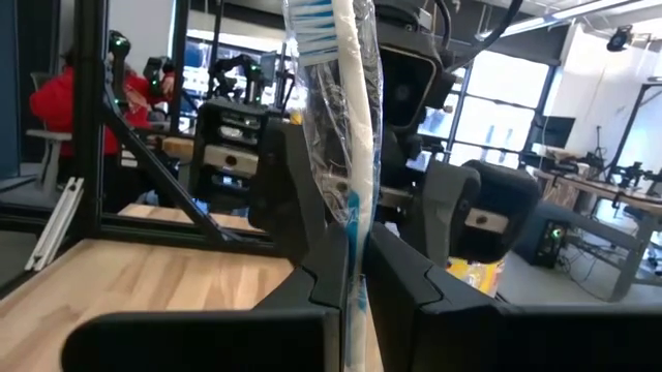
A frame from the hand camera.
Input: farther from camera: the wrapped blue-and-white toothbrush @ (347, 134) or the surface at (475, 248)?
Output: the surface at (475, 248)
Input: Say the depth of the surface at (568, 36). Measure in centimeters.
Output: ~440.2 centimeters
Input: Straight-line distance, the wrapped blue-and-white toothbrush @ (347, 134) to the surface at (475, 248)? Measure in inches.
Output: ~5.0 inches
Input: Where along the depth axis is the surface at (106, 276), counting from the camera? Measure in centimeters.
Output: ~47.7 centimeters
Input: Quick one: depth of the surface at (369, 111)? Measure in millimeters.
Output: ~107 millimeters
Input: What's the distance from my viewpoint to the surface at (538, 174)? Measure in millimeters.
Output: ~3619 millimeters
